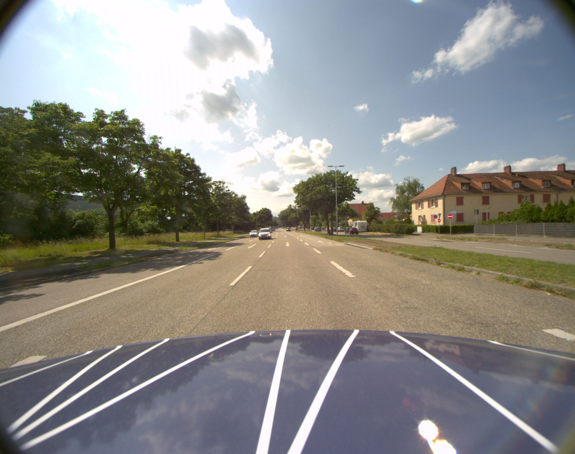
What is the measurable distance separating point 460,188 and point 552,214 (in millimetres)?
18934

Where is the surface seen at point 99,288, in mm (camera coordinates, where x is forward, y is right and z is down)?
(6699, -6265, 1970)

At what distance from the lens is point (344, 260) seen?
32.0 feet

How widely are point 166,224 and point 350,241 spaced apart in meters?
42.7

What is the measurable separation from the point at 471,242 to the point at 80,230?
4861 centimetres

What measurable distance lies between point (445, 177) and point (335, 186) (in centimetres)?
2348

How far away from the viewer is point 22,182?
966 centimetres

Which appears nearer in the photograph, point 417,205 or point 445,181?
point 445,181

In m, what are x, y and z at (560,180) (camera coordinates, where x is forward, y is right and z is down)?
(34.58, 46.56, -8.39)

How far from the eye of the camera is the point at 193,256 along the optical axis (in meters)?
14.3

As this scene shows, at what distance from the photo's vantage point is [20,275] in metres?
8.79

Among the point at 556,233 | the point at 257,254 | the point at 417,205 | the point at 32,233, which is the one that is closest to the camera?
the point at 257,254

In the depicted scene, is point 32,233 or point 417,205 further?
point 417,205

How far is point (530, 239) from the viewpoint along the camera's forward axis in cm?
1715

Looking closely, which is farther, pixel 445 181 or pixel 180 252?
pixel 445 181

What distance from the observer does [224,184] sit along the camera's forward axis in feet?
152

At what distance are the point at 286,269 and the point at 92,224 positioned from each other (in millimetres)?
38075

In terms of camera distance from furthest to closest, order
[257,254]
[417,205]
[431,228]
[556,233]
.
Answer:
1. [417,205]
2. [431,228]
3. [556,233]
4. [257,254]

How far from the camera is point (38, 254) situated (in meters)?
14.6

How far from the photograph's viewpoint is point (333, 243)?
64.6ft

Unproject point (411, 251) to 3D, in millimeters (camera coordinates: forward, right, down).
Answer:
(10751, 6553, 1174)

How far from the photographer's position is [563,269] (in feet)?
20.1

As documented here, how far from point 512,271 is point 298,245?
47.6 ft
